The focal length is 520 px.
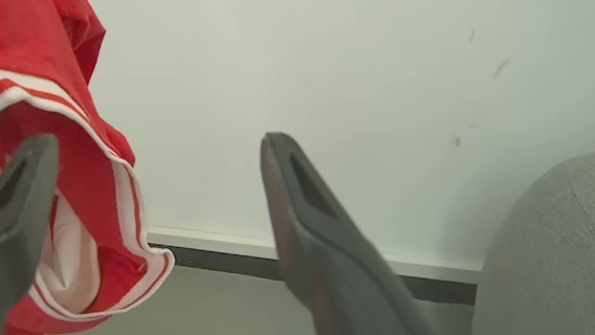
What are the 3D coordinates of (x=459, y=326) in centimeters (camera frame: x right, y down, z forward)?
(20.4, 20.6, 73.9)

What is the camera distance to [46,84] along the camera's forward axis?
14.0 cm

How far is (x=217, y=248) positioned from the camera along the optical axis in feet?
2.523

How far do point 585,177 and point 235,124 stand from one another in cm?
37.3

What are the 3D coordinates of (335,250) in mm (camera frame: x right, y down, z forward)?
(5, 12, 80)

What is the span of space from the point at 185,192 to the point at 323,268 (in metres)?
0.675

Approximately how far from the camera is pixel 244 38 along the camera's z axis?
605mm

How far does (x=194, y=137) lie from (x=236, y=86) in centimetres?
10.0

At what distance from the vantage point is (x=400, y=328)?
70 millimetres

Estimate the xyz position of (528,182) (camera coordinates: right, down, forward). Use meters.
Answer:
(0.262, 0.016, 0.667)

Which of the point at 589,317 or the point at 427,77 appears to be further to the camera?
the point at 427,77

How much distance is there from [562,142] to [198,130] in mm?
422

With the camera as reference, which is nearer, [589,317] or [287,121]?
[589,317]

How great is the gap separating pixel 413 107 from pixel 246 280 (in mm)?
367

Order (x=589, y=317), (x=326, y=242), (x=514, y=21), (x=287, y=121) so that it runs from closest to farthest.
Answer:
1. (x=326, y=242)
2. (x=589, y=317)
3. (x=514, y=21)
4. (x=287, y=121)

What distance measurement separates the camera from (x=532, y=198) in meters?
0.504

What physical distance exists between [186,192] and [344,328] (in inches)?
26.82

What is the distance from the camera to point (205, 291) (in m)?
0.778

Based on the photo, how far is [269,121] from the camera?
658 mm

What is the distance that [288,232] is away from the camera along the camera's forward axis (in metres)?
0.089

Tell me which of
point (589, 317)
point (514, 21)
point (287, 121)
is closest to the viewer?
point (589, 317)

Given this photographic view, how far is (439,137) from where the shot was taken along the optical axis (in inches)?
25.48

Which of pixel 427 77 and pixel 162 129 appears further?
pixel 162 129
